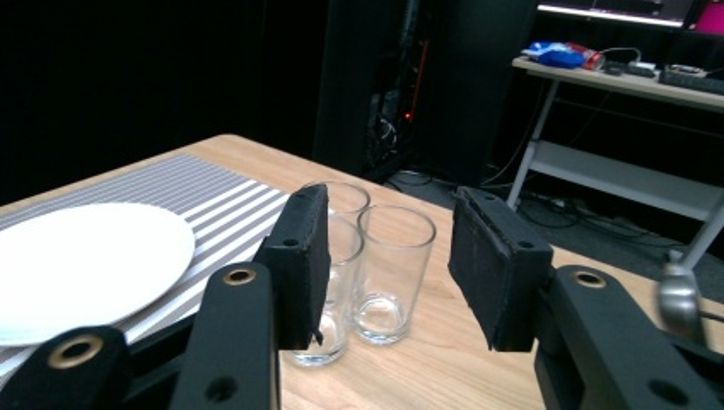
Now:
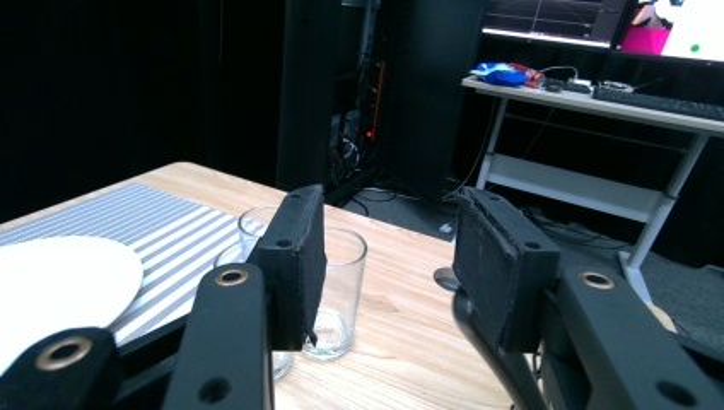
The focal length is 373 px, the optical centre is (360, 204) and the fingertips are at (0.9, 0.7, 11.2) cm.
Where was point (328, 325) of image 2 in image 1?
[384, 309]
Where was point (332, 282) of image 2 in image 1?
[386, 265]
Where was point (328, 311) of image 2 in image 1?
[385, 295]
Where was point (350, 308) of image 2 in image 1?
[410, 293]
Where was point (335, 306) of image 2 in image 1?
[392, 290]
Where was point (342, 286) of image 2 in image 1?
[398, 269]
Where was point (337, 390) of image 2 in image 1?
[395, 377]
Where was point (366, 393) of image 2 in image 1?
[425, 383]
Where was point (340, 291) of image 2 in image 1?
[397, 274]
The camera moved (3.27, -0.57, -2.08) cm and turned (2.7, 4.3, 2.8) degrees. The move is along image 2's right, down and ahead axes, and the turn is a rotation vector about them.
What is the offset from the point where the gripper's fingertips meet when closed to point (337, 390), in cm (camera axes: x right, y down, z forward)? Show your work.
Match in image 1: (395, 377)
Lens distortion: small
Corrected for the turn = (395, 377) rotated by (-2.7, -4.3, -2.8) degrees = (376, 397)
Shift in x = 376 - 337 = 39 px
Pixels from centre = 376 - 360 = 16 px
Depth = (focal length * move right - pixels from centre * move ahead) / shift = (373 * 3.27 - 16 * (-2.08)) / 39 = (1219.71 - (-33.28)) / 39 = 1252.99 / 39 = 32.1 cm
Right of the camera ≈ -2.1 cm
Down from the camera ≈ 16.1 cm
Offset = (right, down, depth) - fingertips = (-2.1, 16.1, 32.1) - (0.9, 0.7, 11.2) = (-3.0, 15.4, 20.9) cm
Would closing now pinch that exact spot? no
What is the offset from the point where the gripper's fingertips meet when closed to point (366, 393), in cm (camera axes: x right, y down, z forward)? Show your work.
Match in image 1: (425, 383)
Lens distortion: small
Corrected for the turn = (425, 383) rotated by (-2.7, -4.3, -2.8) degrees = (407, 400)
Shift in x = 407 - 366 = 41 px
Pixels from centre = 407 - 360 = 47 px
Depth = (focal length * move right - pixels from centre * move ahead) / shift = (373 * 3.27 - 47 * (-2.08)) / 41 = (1219.71 - (-97.76)) / 41 = 1317.47 / 41 = 32.1 cm
Right of the camera = (x - centre x) * depth / focal length = (366 - 360) * 32.1 / 373 = 0.5 cm
Down from the camera = (y - centre y) * depth / focal length = (393 - 204) * 32.1 / 373 = 16.3 cm
Offset = (right, down, depth) - fingertips = (0.5, 16.3, 32.1) - (0.9, 0.7, 11.2) = (-0.4, 15.6, 20.9) cm
Would closing now pinch that exact spot? no
